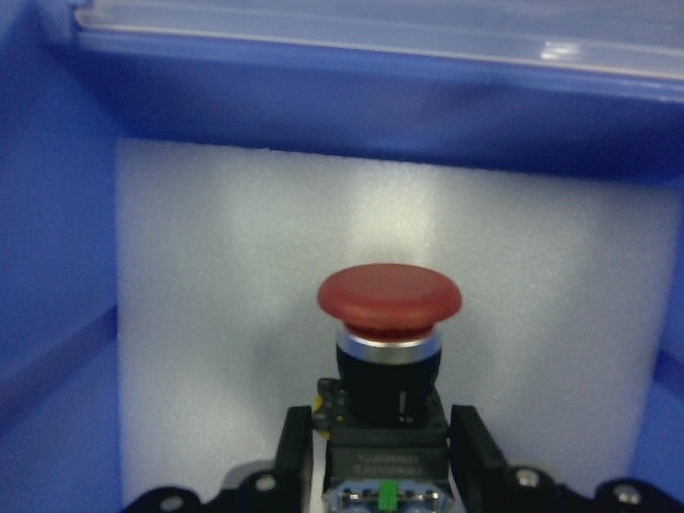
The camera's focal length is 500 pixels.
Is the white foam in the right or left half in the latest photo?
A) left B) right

A)

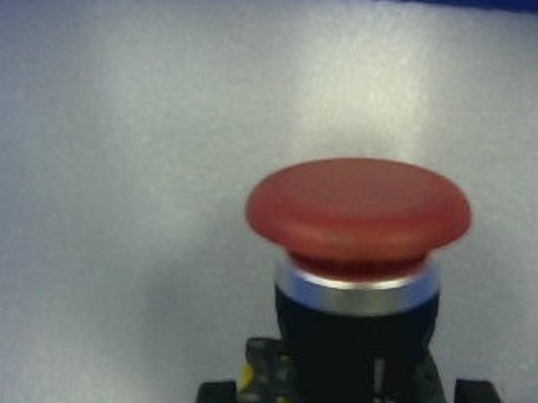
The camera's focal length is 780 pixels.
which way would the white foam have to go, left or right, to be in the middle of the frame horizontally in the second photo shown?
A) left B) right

B)

